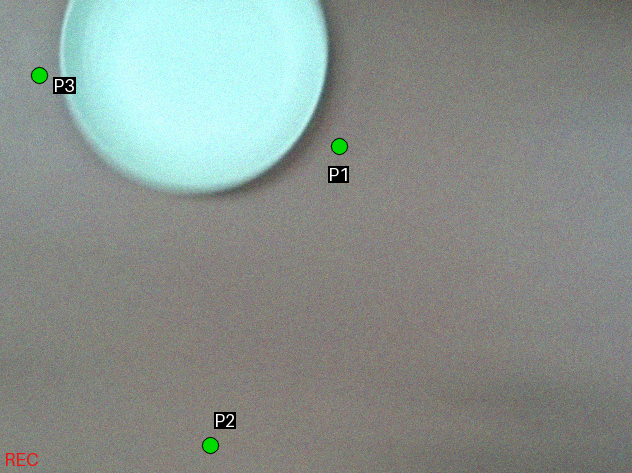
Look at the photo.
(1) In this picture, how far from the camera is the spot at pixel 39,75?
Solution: around 58.7 cm
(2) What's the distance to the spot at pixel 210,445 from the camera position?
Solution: around 60.3 cm
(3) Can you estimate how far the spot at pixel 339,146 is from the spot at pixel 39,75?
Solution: around 27.6 cm
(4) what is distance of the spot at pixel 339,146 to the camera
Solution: around 58.6 cm
